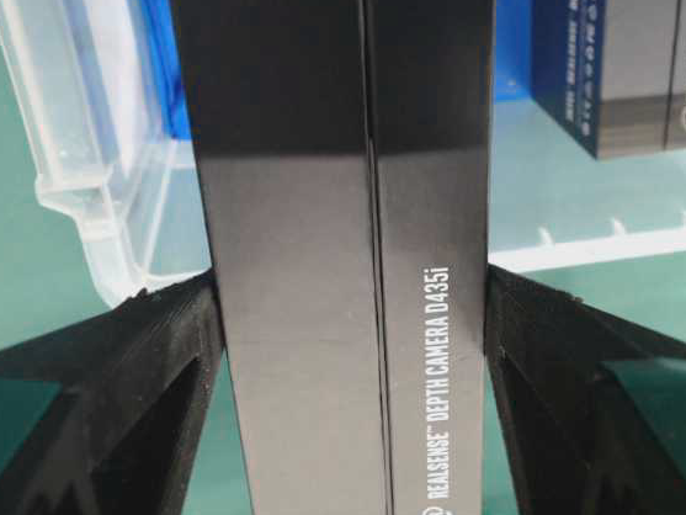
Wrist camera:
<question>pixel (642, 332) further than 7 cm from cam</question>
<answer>yes</answer>
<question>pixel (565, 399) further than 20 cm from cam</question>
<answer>no</answer>
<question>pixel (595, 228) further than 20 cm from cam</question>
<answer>yes</answer>
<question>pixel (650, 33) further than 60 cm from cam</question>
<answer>no</answer>
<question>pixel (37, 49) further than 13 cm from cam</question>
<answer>yes</answer>
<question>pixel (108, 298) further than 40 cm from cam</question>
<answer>no</answer>
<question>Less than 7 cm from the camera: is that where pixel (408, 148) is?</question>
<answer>no</answer>
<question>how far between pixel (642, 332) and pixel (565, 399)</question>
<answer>1.7 cm</answer>
